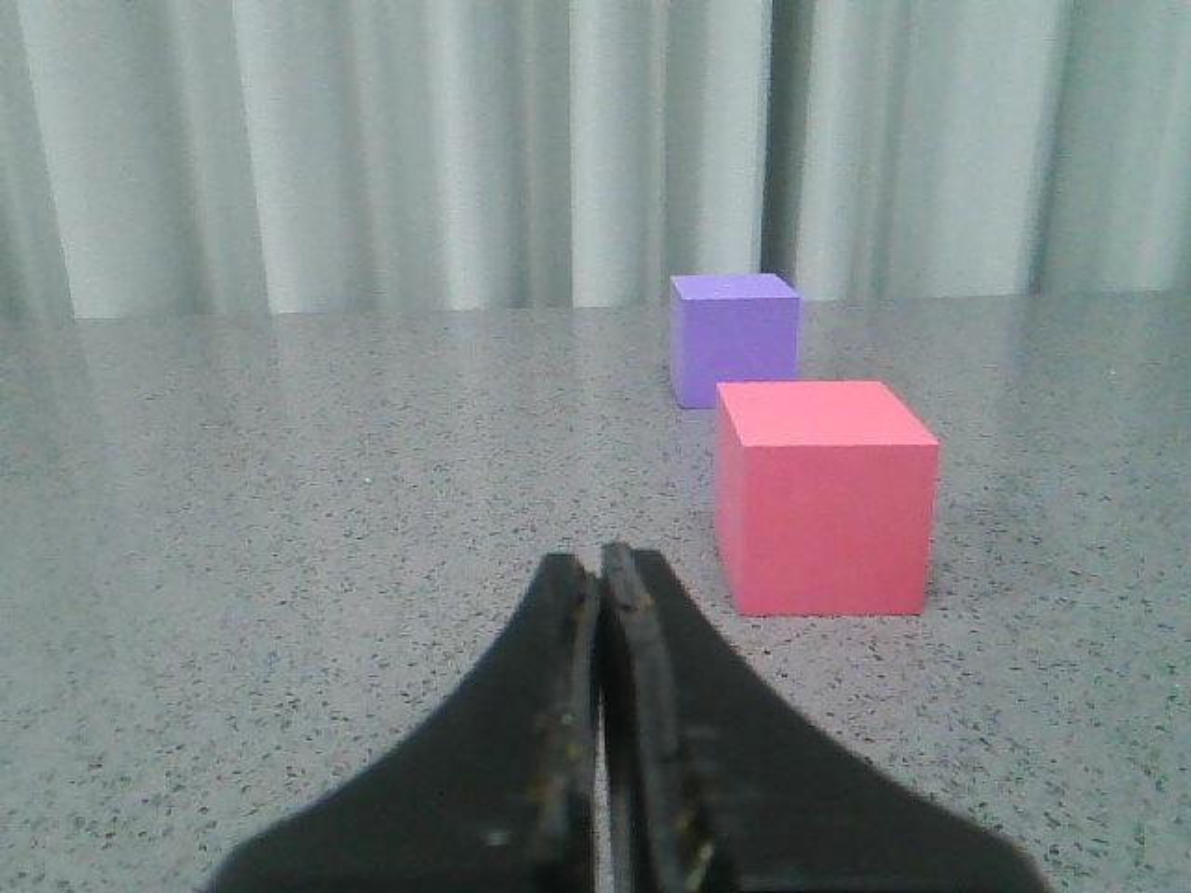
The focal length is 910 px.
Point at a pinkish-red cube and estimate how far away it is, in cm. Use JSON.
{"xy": [825, 464], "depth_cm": 27.8}
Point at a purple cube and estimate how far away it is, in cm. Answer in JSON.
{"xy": [734, 324], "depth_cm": 46.8}
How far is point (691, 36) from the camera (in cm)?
65.2
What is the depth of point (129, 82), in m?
0.637
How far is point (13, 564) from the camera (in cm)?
33.7
